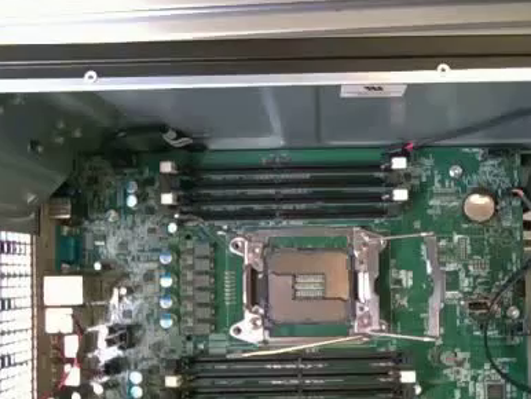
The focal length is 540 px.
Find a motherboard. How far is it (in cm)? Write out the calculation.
Position in the image: (289, 302)
Edge pixels: (78, 357), (482, 314)
Span in pixels = sqrt((482 - 78)^2 + (357 - 314)^2) = 406 px
Actual span: about 26.4 cm
Distance = focal length * actual span / span in pixels = 540 * 26.4 / 406 = 35.1 cm
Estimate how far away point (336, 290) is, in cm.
35.4
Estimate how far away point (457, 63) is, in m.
0.21
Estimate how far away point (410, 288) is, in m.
0.36
